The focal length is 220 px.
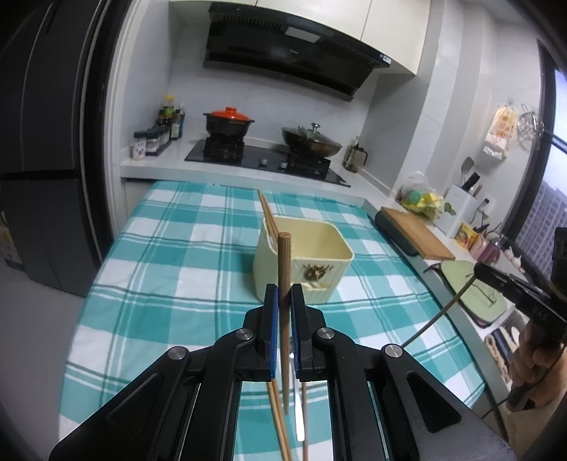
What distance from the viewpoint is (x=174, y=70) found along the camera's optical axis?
34.05 inches

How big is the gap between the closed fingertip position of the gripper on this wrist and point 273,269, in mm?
226

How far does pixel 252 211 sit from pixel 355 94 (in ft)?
3.655

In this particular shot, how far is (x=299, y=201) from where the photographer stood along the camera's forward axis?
824 millimetres

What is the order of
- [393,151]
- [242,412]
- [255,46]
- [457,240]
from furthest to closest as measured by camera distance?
[393,151] > [457,240] > [255,46] > [242,412]

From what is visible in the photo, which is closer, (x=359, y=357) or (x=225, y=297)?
(x=359, y=357)

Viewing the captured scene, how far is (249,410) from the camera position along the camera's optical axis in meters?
0.228

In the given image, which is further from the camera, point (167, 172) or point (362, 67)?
point (362, 67)

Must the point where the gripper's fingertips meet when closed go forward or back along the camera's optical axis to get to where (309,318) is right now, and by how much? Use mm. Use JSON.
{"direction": "back", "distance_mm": 35}

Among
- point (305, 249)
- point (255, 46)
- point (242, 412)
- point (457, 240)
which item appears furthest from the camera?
point (457, 240)

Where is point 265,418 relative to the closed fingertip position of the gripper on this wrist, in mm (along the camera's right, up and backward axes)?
(-22, -218, -92)

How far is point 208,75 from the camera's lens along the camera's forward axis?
0.940 metres

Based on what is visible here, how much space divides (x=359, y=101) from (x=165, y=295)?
1.480m

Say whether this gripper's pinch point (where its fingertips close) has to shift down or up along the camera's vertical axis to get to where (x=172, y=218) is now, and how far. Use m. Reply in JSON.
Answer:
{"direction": "up", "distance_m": 0.080}

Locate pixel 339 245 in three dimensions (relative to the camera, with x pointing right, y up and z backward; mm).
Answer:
(119, -22, -437)

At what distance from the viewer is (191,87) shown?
3.139 ft

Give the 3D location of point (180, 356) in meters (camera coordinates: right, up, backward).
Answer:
(-0.037, -0.044, -0.065)

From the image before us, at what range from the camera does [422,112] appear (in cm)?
79.5

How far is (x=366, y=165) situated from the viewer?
4.133 ft

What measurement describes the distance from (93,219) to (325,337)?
37.88 inches

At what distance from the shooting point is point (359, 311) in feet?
1.441

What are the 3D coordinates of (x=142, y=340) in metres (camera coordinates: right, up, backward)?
(-0.219, -0.166, -0.264)

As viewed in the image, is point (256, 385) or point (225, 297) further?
point (225, 297)

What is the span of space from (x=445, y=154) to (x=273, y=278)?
3.666 ft

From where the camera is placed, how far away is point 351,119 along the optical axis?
1249mm

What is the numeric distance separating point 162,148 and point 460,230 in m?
1.471

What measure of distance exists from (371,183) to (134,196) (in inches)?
48.08
